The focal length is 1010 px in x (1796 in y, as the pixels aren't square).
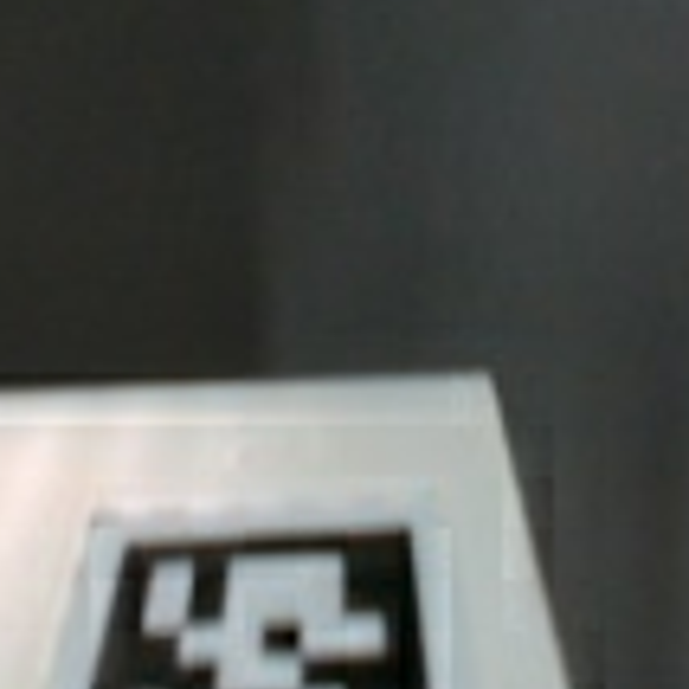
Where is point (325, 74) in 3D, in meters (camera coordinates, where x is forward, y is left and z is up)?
(0.110, 0.002, 0.017)

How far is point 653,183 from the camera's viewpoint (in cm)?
11.3

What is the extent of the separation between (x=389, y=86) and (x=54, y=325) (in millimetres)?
40

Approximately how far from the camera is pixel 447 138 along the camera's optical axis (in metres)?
0.112

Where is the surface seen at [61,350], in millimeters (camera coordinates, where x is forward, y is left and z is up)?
(115, 32, 0)

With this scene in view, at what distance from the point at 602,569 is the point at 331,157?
4.3cm

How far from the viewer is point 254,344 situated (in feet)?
0.379

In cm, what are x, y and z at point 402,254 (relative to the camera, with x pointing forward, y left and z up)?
(11.4, -0.7, 0.6)

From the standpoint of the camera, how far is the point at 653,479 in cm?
11.9

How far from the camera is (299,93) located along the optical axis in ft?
0.362

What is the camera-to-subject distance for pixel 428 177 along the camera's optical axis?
0.112 metres

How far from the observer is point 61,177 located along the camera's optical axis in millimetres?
112

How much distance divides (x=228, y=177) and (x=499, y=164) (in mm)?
30

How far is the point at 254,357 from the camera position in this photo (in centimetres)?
11.6

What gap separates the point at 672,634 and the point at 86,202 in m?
0.074

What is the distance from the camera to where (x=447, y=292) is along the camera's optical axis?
0.377 feet
